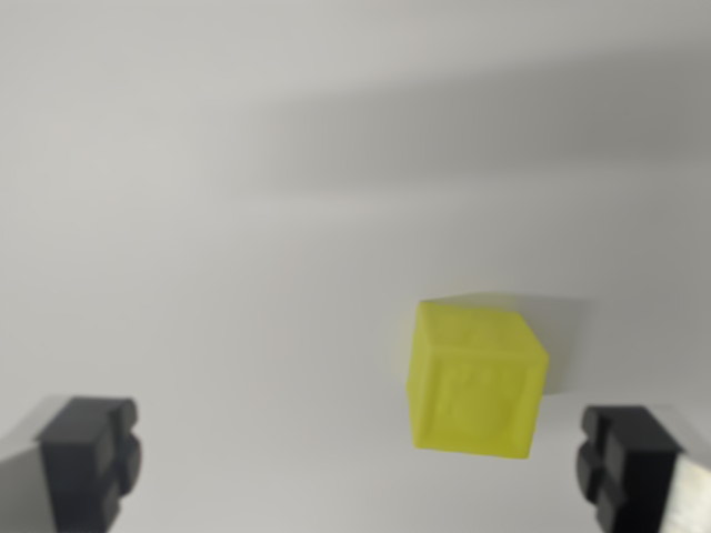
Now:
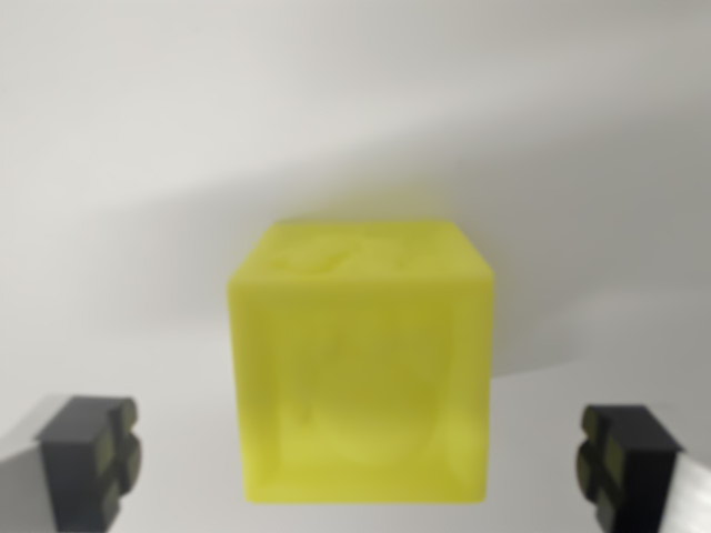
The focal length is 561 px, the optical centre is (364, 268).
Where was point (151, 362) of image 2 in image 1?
[341, 367]
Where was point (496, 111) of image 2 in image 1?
[549, 261]
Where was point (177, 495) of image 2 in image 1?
[339, 441]
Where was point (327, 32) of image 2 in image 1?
[469, 214]
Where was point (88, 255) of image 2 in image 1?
[320, 308]
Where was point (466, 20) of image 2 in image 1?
[541, 217]
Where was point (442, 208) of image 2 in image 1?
[514, 305]
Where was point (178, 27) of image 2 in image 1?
[394, 203]
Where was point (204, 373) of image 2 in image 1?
[369, 376]
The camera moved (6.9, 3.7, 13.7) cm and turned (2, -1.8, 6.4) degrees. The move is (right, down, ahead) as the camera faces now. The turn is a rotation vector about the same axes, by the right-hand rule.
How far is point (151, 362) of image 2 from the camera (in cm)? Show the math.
Match in image 1: (341, 367)
Lens distortion: small
Corrected for the turn = (341, 367) rotated by (-2, 1.8, -6.4) degrees = (371, 388)
Shift in x = 371 - 151 = 220 px
Pixels from centre = 371 - 364 = 7 px
Depth = (focal length * move right - pixels from centre * move ahead) / shift = (561 * 6.9 - 7 * 13.7) / 220 = (3870.9 - 95.9) / 220 = 3775 / 220 = 17.2 cm
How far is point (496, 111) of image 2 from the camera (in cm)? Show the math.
Match in image 1: (549, 261)
Lens distortion: small
Corrected for the turn = (549, 261) rotated by (-2, 1.8, -6.4) degrees = (568, 259)
Shift in y = 259 - 111 = 148 px
Pixels from centre = 259 - 268 = -9 px
Depth = (focal length * move down - pixels from centre * move ahead) / shift = (561 * 3.7 - (-9) * 13.7) / 148 = (2075.7 - (-123.3)) / 148 = 2199 / 148 = 14.9 cm
